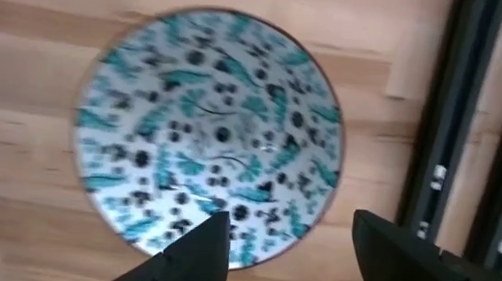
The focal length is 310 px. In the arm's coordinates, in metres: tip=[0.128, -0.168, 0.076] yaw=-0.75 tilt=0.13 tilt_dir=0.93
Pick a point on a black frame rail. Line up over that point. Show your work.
Black frame rail: pixel (495, 171)
Spot straight below the gripper: (284, 164)
Error right in the picture ~ 0.140 m
Error up in the picture ~ -0.005 m
Picture right, in the arm's axes = (cos(yaw), sin(yaw)) = (cos(-0.75), sin(-0.75)) = (0.732, -0.682)
Picture up, in the arm's axes = (-sin(yaw), cos(yaw)) = (0.682, 0.732)
Move = error right * picture right + error up * picture up = 0.140 * (0.732, -0.682) + (-0.005) * (0.682, 0.732) = (0.099, -0.099) m
Goal = tip + move = (0.128, -0.168) + (0.099, -0.099) = (0.227, -0.267) m
Distance to move = sqrt(0.099**2 + (-0.099)**2) = 0.140 m
Lined up already (within 0.02 m)? 0.140 >= 0.02, so no
